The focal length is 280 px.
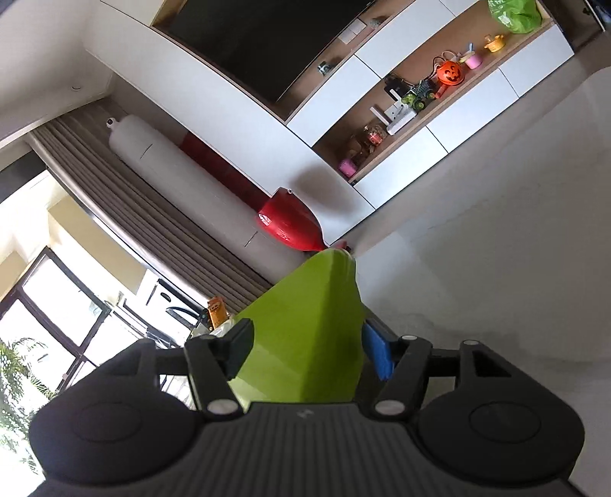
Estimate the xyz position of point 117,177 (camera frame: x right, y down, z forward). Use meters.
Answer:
(-1.319, -0.567, 1.612)

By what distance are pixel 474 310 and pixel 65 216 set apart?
3150 mm

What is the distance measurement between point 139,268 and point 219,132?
4.842 ft

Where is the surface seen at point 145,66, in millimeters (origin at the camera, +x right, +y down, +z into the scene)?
(-1062, -1270, 1339)

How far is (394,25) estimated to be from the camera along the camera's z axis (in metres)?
1.006

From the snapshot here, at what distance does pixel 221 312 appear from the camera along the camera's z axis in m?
0.631

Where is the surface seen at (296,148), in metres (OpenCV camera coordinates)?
(-0.058, -0.634, 1.563)

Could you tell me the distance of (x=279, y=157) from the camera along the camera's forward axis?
1622 mm

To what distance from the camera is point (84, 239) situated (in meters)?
2.102

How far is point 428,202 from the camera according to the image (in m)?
1.241

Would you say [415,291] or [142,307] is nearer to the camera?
[415,291]

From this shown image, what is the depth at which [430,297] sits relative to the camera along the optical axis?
1.007 feet

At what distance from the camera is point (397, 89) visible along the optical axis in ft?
4.711

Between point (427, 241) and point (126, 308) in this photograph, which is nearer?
point (427, 241)

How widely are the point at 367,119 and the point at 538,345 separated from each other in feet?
5.751

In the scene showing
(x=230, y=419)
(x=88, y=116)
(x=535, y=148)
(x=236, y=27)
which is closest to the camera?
(x=230, y=419)

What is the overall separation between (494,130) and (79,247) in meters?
3.323

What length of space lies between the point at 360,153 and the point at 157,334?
8.453ft

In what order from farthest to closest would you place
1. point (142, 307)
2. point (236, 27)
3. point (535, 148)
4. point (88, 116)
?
point (142, 307) → point (88, 116) → point (236, 27) → point (535, 148)

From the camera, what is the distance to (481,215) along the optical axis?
31.1cm

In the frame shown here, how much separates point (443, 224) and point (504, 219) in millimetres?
106

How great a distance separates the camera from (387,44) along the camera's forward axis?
1087 mm
